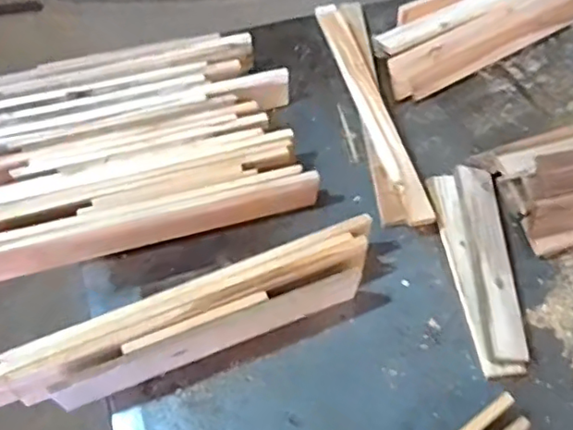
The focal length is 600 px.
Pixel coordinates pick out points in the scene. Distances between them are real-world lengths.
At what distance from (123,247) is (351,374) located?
387 mm

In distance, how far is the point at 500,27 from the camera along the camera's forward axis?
1127mm

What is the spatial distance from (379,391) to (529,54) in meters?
0.739

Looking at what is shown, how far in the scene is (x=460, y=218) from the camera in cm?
91.0

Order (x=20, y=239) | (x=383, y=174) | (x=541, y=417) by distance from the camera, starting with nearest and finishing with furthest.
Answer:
(x=541, y=417) < (x=20, y=239) < (x=383, y=174)

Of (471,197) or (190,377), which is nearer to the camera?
(190,377)

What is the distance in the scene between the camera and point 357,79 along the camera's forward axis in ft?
3.419

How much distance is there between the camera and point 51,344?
0.748m

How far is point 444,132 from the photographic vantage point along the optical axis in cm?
102.4

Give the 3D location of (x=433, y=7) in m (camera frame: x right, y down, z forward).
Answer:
(0.275, -0.378, 1.140)

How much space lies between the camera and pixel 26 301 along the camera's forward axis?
1.616m

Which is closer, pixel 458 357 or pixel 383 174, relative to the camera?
pixel 458 357

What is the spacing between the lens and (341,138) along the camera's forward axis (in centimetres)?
103.9

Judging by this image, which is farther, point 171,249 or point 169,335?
point 171,249

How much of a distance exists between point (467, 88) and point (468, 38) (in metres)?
0.090

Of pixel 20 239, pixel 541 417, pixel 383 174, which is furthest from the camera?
pixel 383 174

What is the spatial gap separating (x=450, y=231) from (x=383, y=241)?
0.343 feet

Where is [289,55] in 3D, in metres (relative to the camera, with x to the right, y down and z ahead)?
(0.010, -0.290, 1.157)

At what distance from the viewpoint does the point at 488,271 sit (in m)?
0.858

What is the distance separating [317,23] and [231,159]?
38.9 cm

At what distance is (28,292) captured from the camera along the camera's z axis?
5.342 ft

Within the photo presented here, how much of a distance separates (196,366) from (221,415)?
0.252 feet

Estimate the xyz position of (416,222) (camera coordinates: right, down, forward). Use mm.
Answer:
(197, 12, 892)
